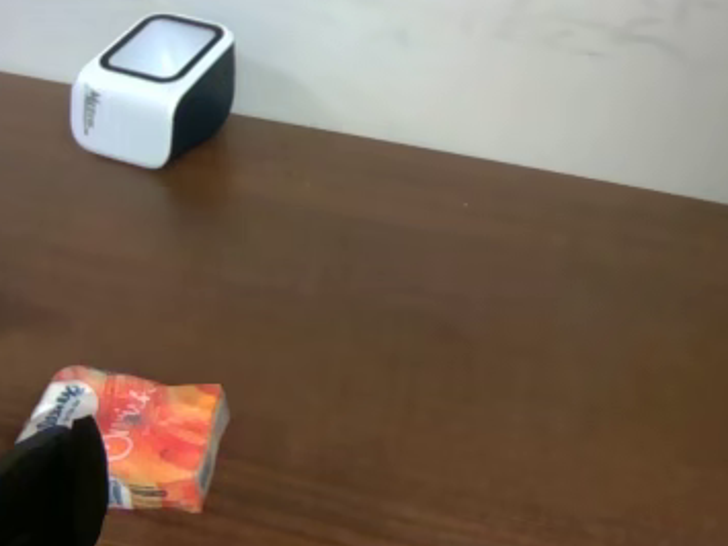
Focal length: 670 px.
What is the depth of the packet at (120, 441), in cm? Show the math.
Actual size ≈ 5.4 cm
Edges: (112, 506), (130, 376)
Size in pixels = √((130 − 112)² + (506 − 376)²) = 131 px
Depth = focal length × actual size ÷ size in pixels = 670 × 5.4 ÷ 131 = 27.6 cm
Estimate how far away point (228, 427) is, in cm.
31.2
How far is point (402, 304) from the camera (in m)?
0.414
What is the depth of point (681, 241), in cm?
54.2
